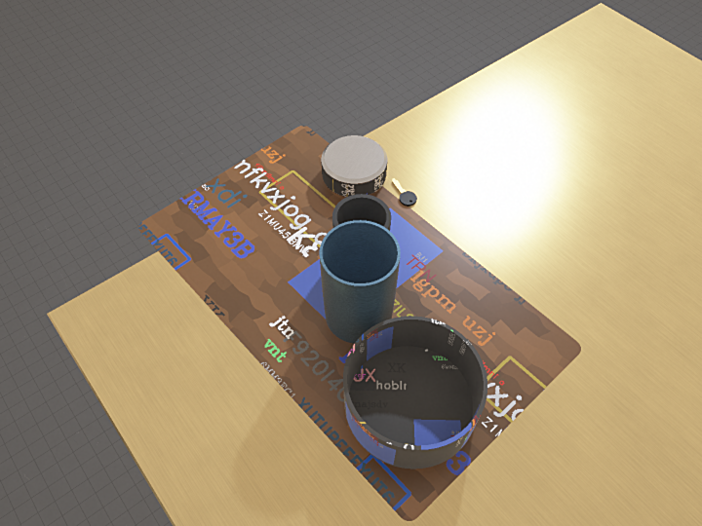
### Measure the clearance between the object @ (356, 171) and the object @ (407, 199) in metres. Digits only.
0.009

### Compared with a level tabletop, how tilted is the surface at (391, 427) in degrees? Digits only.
0

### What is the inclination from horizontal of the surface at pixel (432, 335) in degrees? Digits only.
89

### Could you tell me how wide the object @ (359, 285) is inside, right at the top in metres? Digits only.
0.074

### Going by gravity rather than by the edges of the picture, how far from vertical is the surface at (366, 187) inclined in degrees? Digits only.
0

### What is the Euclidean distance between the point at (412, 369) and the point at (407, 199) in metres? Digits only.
0.238

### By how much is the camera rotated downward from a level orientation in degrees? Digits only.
55

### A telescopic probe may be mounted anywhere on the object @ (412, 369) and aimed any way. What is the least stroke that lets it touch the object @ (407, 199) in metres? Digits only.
0.198

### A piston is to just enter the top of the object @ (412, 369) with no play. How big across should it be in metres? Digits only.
0.131

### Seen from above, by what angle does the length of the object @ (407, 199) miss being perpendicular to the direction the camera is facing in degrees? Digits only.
71

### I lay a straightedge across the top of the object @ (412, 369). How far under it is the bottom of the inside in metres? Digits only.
0.057

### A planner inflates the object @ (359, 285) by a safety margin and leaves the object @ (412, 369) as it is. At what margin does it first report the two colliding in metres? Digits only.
0.011

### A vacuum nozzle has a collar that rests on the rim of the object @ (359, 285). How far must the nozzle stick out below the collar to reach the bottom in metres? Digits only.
0.117

